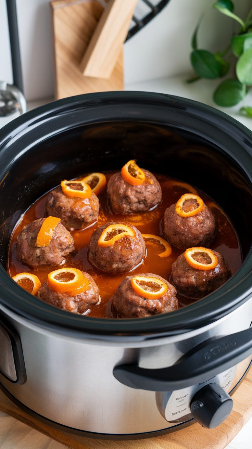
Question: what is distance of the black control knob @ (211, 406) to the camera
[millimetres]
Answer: 682 mm, roughly.

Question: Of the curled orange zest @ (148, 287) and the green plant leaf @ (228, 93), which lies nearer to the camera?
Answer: Looks like the curled orange zest.

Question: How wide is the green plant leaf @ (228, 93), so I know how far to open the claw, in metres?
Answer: About 0.038 m across.

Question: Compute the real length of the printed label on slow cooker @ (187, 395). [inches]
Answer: I'd put the printed label on slow cooker @ (187, 395) at 3.0 in.

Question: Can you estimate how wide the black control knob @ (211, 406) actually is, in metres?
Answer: Around 0.040 m across.

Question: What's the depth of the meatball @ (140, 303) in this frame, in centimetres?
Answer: Depth: 72.0 cm.

